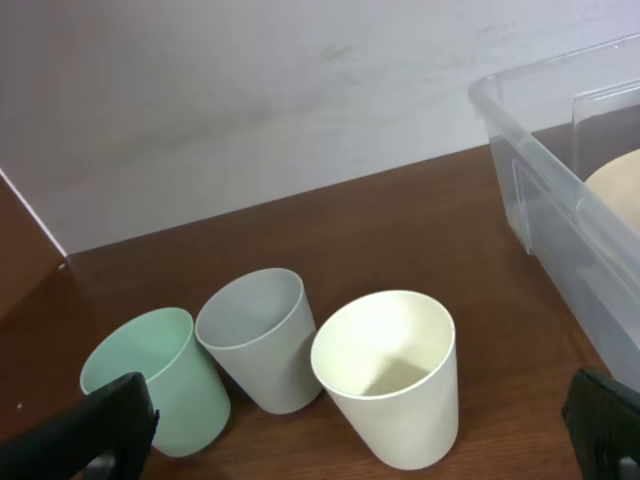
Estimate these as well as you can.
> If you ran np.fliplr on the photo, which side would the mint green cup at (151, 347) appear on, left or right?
right
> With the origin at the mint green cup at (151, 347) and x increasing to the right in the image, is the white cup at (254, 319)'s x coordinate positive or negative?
positive
